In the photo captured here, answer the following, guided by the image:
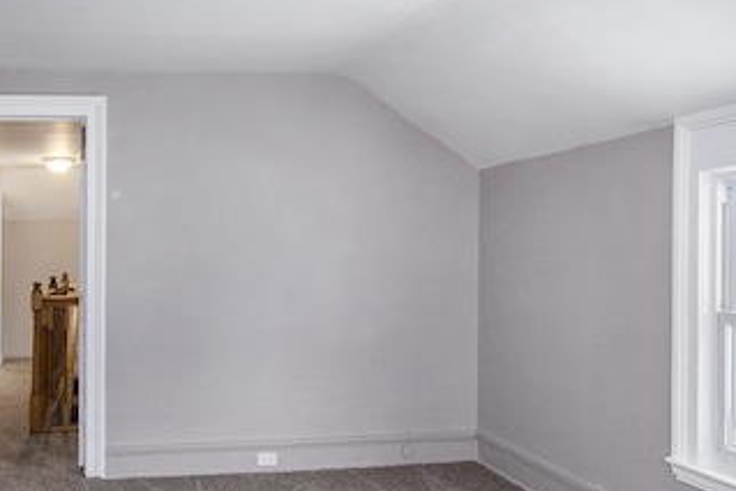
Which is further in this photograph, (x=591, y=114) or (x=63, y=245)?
(x=63, y=245)

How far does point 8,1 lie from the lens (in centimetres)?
275

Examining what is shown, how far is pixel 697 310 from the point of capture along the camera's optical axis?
122 inches

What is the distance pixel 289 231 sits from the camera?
416 centimetres

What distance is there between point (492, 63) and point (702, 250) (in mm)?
1156

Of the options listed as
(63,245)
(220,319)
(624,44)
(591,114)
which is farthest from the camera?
(63,245)

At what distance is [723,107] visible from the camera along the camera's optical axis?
2946 millimetres

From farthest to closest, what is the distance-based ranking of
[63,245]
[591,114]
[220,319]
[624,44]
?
[63,245], [220,319], [591,114], [624,44]

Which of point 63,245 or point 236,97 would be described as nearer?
point 236,97

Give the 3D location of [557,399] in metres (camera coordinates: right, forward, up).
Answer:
(0.94, 3.85, -0.80)

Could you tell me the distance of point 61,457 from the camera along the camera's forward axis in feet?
13.5

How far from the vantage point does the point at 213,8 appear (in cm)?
300

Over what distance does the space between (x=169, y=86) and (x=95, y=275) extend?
117 cm

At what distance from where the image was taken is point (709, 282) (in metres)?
3.09

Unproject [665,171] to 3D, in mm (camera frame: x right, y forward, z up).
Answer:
(1203, 3242, 300)

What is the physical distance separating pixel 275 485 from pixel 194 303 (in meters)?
1.12

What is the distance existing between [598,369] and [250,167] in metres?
2.12

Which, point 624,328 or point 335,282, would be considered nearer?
point 624,328

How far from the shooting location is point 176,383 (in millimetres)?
3919

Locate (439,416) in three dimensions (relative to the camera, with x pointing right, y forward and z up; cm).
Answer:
(41, 445, -105)

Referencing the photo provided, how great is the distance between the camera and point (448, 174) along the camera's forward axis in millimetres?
4519

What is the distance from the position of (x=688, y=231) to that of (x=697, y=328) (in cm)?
39

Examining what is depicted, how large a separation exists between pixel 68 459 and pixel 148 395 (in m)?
0.78
